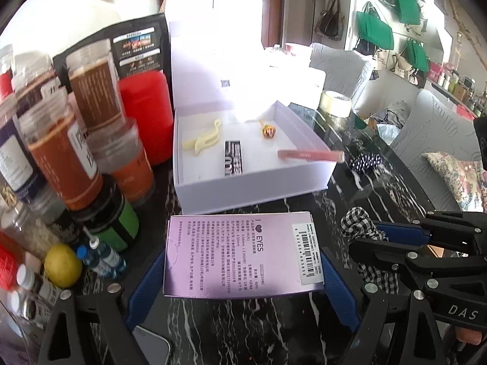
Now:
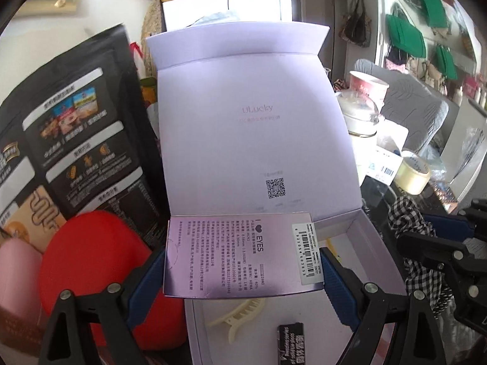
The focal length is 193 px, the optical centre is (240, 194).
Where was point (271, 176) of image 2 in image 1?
[224, 79]
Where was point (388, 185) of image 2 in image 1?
[315, 109]
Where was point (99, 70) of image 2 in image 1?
[153, 28]
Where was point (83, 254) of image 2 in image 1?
[143, 76]
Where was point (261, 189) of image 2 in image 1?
[218, 84]
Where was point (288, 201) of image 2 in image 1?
[232, 89]
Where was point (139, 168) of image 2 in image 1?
[162, 71]
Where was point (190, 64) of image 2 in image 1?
[188, 36]
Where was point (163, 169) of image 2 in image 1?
[172, 76]
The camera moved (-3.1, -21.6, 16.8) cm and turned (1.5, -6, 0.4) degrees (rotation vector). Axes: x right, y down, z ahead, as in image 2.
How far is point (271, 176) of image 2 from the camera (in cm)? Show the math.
Match in image 1: (224, 79)
Lens distortion: too large to triangulate
Depth by eye ≈ 19.7 cm
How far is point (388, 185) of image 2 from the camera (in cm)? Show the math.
Match in image 1: (315, 109)
Lens distortion: too large to triangulate
Depth by eye ≈ 30.6 cm
